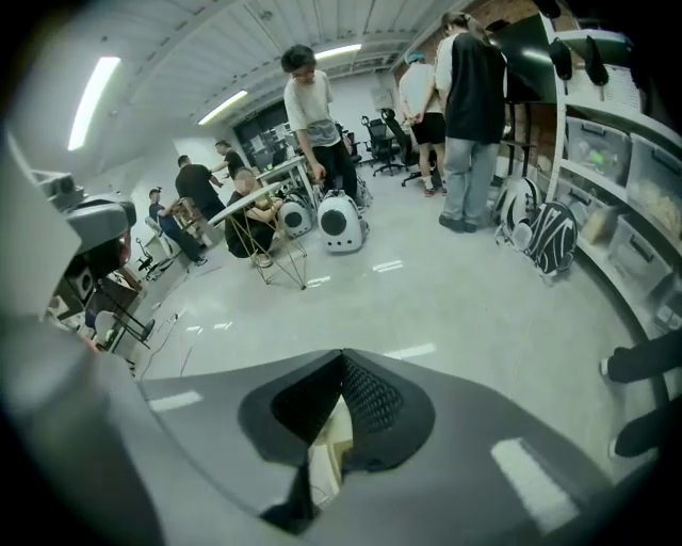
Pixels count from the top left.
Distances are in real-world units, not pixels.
[request] Measure the spot at [416, 236] to the spot at [362, 325], straight line.
[reply] 32.5 inches
[request] Is it more than 45 inches from the camera to the spot at [298, 344]? Reply YES or NO.
[reply] NO
[request] Which lies at a shorter distance from the camera: the spot at [217, 162] or the spot at [335, 205]?
[reply] The spot at [335, 205]
